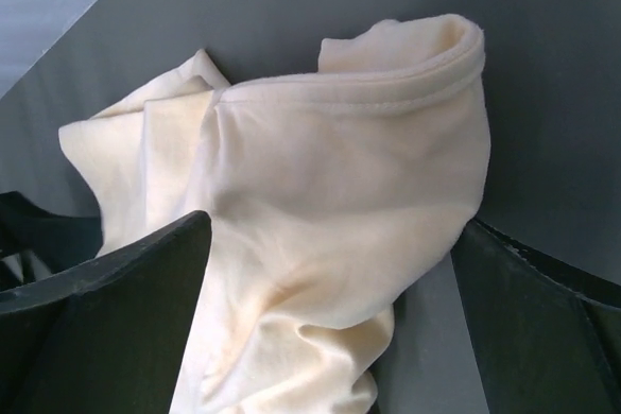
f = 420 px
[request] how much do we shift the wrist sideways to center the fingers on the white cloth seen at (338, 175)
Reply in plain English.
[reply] Centering the tool tip on the white cloth calls for a sideways translation of 0.003 metres to the right.
